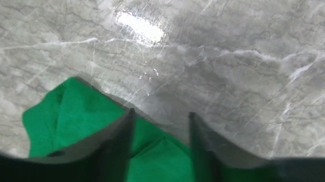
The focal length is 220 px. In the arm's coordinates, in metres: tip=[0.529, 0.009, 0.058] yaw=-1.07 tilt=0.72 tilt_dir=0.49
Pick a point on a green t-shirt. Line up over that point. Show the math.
Green t-shirt: pixel (78, 117)
Going straight down, the gripper lands at: (163, 103)
Error right in the picture ≈ -0.067 m
Error up in the picture ≈ -0.008 m
Picture right, in the arm's axes = (cos(yaw), sin(yaw)) = (cos(-1.07), sin(-1.07)) = (0.480, -0.877)
Picture up, in the arm's axes = (-sin(yaw), cos(yaw)) = (0.877, 0.480)
Move = error right × picture right + error up × picture up = -0.067 × (0.480, -0.877) + (-0.008) × (0.877, 0.480) = (-0.039, 0.055) m
Goal = tip + move = (0.529, 0.009) + (-0.039, 0.055) = (0.490, 0.064) m
Length of the move = √((-0.039)² + 0.055²) = 0.067 m
Lined up before the move (within 0.02 m)? 0.067 ≥ 0.02, so no
